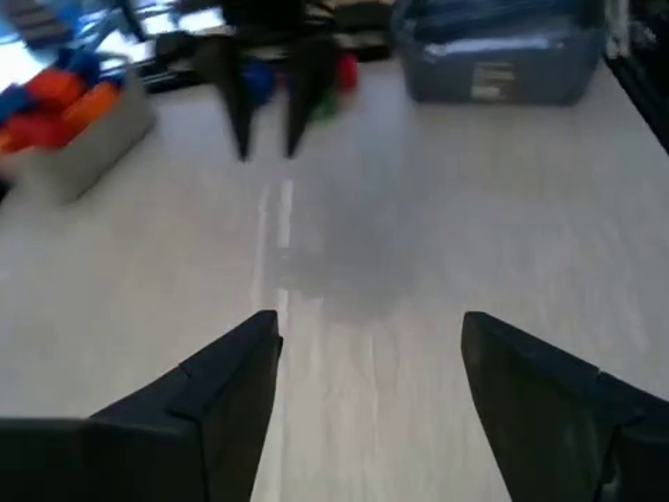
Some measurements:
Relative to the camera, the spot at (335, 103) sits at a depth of 519 millimetres.
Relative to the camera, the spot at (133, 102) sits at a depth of 530 millimetres.
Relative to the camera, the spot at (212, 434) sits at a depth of 64 millimetres.
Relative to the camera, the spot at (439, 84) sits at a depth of 456 millimetres.
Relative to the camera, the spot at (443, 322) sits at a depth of 330 millimetres.
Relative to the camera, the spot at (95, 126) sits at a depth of 496 millimetres.
